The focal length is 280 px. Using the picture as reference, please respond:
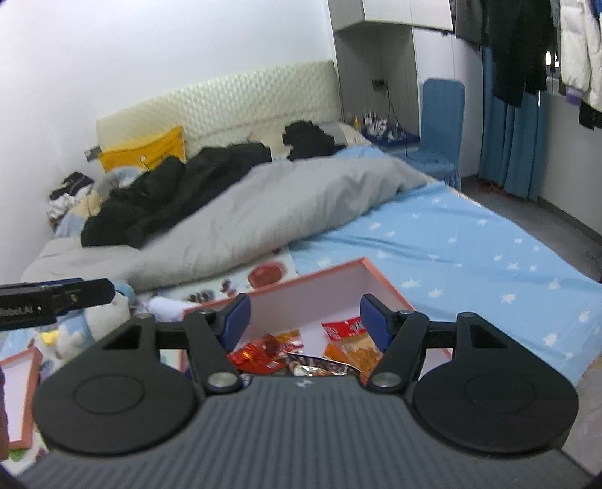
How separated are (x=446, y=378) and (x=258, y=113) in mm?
1978

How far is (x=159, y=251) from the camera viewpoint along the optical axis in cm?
66.7

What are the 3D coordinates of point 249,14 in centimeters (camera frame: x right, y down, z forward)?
(-40.0, -154.6, 150.7)

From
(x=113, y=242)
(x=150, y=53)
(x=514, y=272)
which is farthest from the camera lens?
(x=150, y=53)

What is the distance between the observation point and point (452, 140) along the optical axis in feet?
4.87

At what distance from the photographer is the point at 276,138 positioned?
1666 millimetres

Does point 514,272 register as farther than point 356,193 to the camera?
No

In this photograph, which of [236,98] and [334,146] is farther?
[236,98]

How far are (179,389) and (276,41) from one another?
2138 millimetres

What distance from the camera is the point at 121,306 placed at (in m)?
0.52

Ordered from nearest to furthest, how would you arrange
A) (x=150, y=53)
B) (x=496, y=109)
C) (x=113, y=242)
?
(x=113, y=242), (x=150, y=53), (x=496, y=109)

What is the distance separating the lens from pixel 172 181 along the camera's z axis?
885mm

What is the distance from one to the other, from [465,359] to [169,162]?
105.3cm

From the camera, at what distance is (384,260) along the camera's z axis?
63.3 cm

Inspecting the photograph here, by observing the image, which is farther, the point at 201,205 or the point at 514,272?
the point at 201,205

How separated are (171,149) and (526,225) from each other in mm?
2498

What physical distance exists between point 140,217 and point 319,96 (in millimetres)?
1572

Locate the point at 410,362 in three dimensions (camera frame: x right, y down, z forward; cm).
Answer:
(2.6, 3.3, 6.2)

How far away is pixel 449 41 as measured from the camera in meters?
1.46

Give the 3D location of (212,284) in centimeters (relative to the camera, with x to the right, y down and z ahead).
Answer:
(-23.0, 13.0, 64.9)

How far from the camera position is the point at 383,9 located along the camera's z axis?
1.26 m

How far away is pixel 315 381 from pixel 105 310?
624mm

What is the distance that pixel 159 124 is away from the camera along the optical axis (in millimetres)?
1621
